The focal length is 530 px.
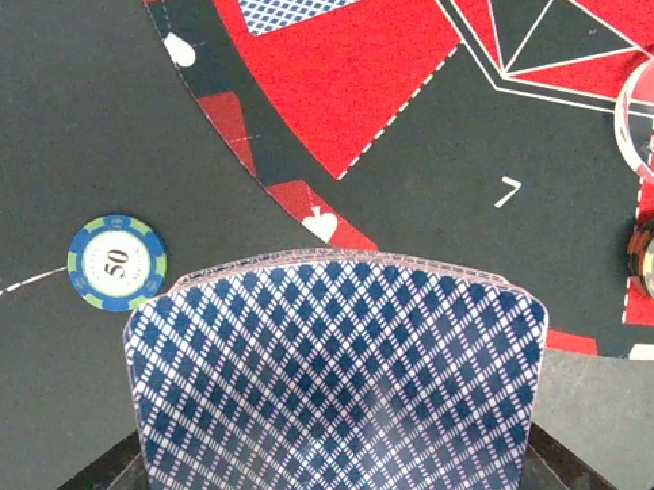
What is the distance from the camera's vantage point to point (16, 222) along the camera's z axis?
22.1cm

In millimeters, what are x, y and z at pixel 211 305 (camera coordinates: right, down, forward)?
(-15, 8, 71)

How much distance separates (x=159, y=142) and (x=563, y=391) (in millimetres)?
205

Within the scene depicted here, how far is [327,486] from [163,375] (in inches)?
1.21

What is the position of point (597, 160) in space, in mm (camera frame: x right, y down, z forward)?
(116, -36, 224)

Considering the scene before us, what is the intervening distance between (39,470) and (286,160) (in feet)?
0.56

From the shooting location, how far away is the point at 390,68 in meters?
0.22

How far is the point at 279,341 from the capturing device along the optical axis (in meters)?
0.07

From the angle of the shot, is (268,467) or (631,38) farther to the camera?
(631,38)

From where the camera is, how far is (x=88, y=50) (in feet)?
0.72

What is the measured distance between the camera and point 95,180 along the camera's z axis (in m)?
0.22

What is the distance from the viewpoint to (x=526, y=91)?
22.2 centimetres

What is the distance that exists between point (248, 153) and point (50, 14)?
98 millimetres

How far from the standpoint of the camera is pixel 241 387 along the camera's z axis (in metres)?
0.07

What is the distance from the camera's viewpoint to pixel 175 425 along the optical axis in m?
0.07

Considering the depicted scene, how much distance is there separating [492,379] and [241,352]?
35 mm

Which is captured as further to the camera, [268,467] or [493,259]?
[493,259]

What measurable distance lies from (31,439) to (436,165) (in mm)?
207

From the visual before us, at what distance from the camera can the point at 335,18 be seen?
0.718 feet

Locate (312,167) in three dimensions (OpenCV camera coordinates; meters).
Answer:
(-0.006, -0.032, 0.222)

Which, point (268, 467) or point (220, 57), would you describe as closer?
point (268, 467)
